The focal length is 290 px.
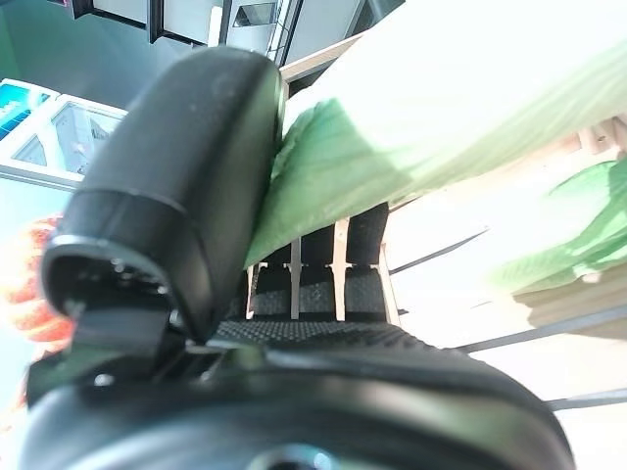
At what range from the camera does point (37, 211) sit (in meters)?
0.88

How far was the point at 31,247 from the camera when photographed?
1.072 ft

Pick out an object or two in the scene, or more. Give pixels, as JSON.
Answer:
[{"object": "cabbage leaves", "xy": [470, 98]}]

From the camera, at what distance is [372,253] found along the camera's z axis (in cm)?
11.7

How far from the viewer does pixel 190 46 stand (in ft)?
5.77
